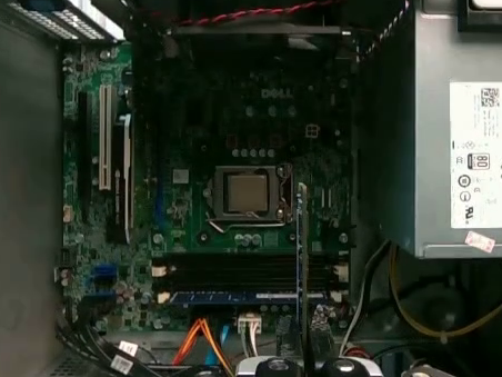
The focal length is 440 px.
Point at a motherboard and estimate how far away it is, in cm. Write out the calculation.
Location: (196, 139)
Edges: (63, 184), (352, 184)
Size in pixels = 352 - 63 = 289 px
Actual size: about 24.5 cm
Distance = focal length * actual size / size in pixels = 440 * 24.5 / 289 = 37.3 cm
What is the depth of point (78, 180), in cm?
36.6
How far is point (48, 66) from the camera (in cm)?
35.5
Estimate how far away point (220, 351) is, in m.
0.331
